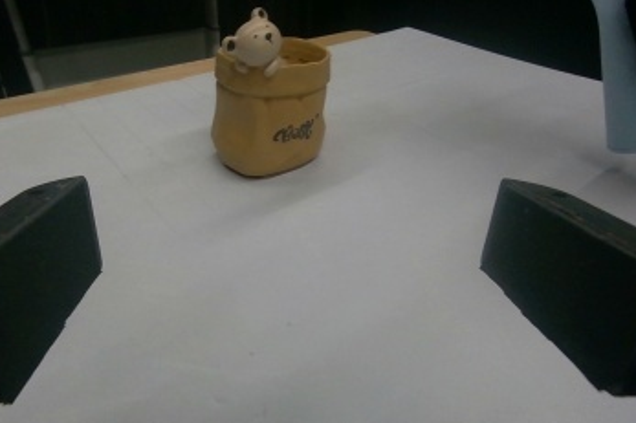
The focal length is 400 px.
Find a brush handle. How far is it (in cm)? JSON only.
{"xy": [624, 79], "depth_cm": 25.3}
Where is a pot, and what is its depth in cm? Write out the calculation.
Position in the image: (272, 107)
Edges: (216, 104), (322, 110)
Apparent size = √((322 - 216)² + (110 - 104)²) = 106 px
Real size ≈ 7.3 cm
Distance = focal length · real size / apparent size = 400 · 7.3 / 106 = 27.5 cm
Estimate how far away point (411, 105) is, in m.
0.396
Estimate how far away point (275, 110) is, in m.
0.254
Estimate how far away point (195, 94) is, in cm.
40.4
